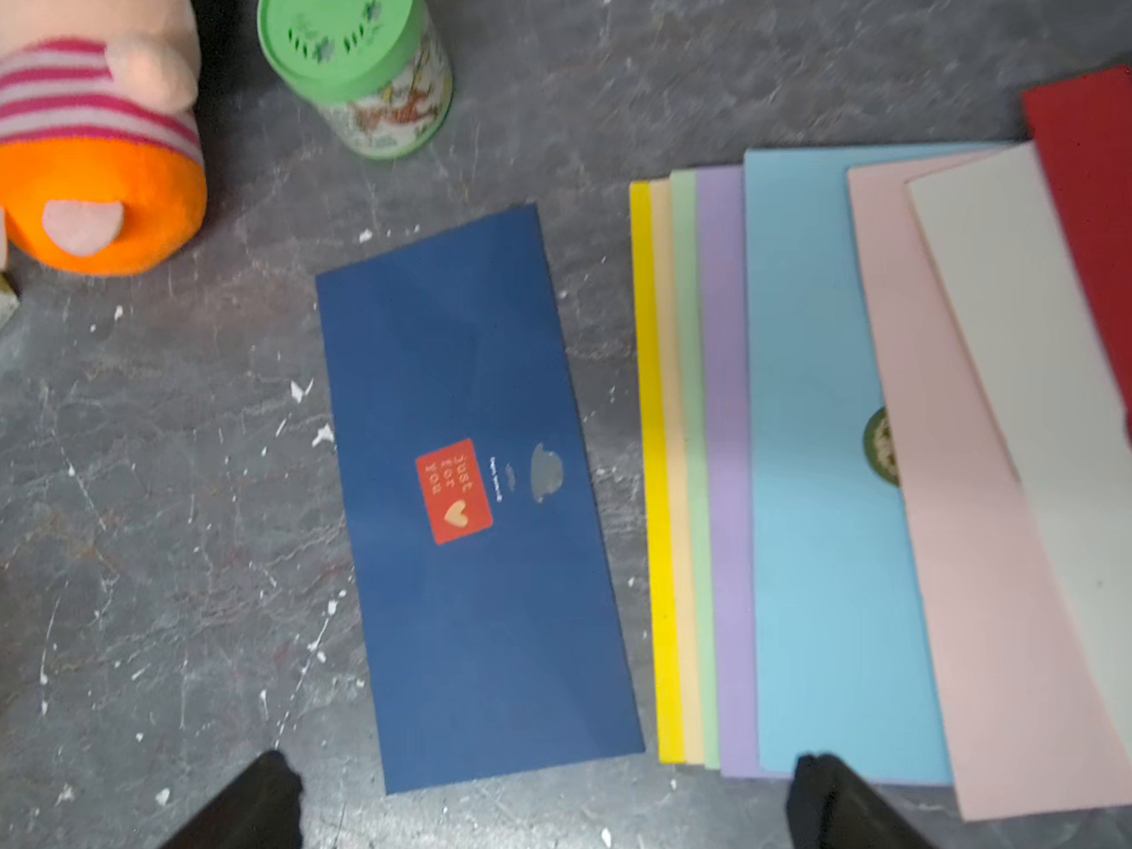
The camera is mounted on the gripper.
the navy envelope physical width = 10.9 cm.
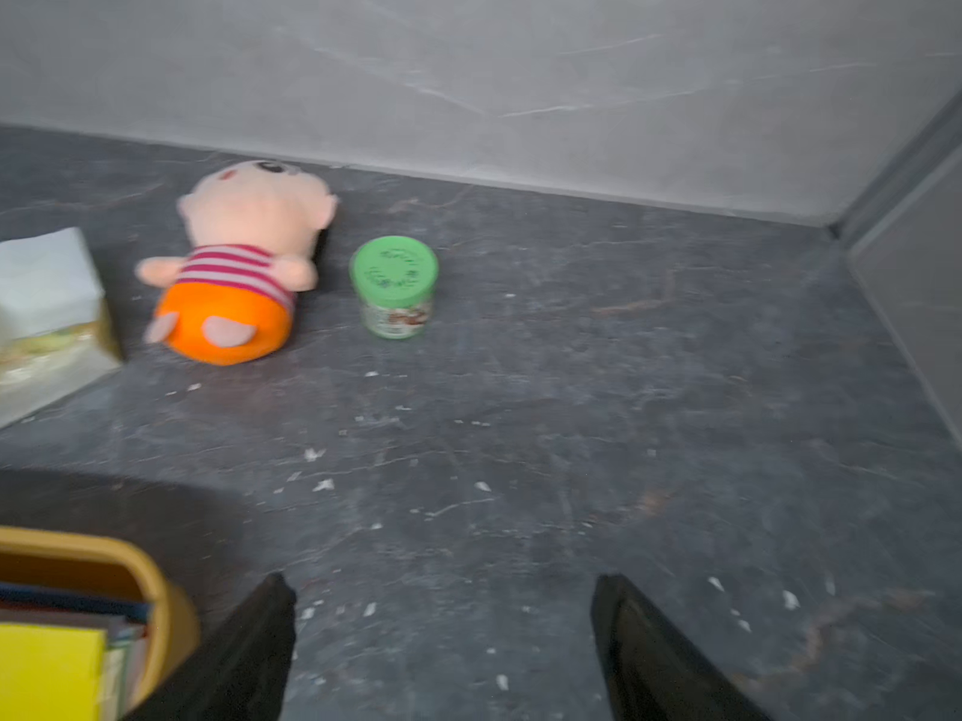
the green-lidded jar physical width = 6.1 cm.
